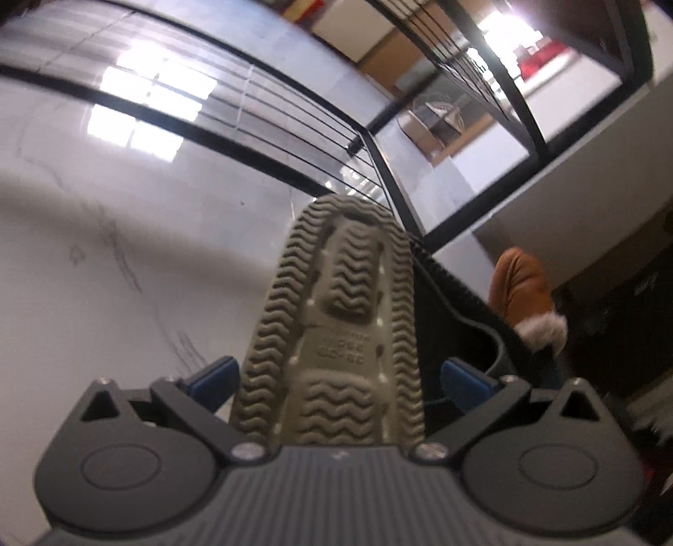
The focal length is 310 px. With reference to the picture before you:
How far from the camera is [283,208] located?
0.33 m

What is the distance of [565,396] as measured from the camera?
0.07 metres

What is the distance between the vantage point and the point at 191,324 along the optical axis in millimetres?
188

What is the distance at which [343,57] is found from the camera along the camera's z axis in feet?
6.79

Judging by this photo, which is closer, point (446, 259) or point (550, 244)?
point (446, 259)

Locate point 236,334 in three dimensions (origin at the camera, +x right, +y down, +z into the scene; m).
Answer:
(-0.071, 0.033, 0.209)

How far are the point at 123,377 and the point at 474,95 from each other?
54.1cm

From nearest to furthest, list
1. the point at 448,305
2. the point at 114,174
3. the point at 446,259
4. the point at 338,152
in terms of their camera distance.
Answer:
the point at 114,174 < the point at 448,305 < the point at 338,152 < the point at 446,259

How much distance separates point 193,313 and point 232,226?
0.325 feet

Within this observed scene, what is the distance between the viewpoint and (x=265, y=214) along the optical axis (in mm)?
302

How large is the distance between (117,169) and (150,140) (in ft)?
0.20

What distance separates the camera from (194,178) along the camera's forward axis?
255 millimetres

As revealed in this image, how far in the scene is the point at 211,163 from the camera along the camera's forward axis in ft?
0.93

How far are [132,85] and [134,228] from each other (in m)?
0.23

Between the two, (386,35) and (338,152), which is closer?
(338,152)

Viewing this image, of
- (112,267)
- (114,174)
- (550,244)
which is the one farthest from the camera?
(550,244)

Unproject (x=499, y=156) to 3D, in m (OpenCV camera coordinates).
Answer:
(0.638, -0.515, 1.041)

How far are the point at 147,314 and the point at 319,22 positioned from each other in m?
2.67

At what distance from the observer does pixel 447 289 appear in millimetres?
290

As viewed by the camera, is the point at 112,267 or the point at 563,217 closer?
the point at 112,267

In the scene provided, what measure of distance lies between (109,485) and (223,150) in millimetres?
253

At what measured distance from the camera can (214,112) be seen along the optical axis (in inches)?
13.22

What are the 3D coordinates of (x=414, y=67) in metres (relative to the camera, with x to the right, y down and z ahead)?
(0.649, -1.865, 2.121)
